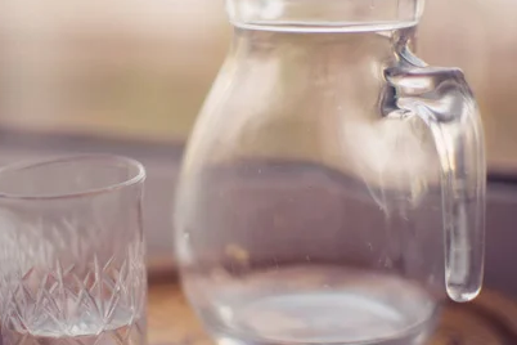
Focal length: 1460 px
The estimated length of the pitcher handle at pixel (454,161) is 10 centimetres.
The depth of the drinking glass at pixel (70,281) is 66 centimetres.
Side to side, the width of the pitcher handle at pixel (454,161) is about 2 centimetres.
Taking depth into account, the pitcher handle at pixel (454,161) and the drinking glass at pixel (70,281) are 18 centimetres apart.
